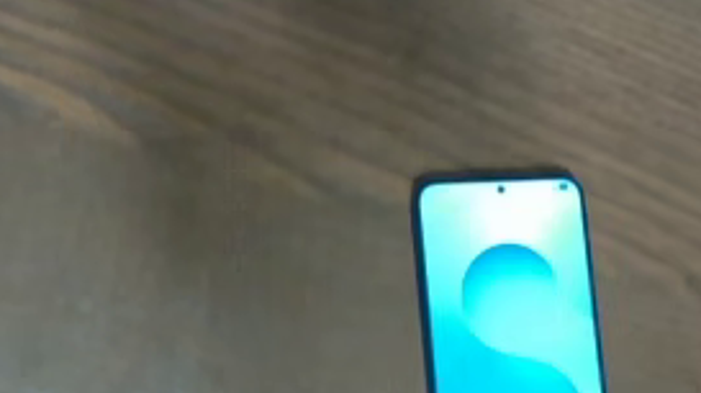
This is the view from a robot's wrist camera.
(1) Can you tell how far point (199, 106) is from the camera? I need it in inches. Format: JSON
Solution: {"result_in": 13.2}
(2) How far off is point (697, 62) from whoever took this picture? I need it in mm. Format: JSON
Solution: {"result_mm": 389}
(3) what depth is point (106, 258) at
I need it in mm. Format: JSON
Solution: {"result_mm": 315}
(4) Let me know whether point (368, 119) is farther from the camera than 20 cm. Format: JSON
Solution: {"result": true}
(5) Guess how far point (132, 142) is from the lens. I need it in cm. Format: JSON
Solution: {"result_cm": 32.6}
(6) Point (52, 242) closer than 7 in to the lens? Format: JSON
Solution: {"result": false}
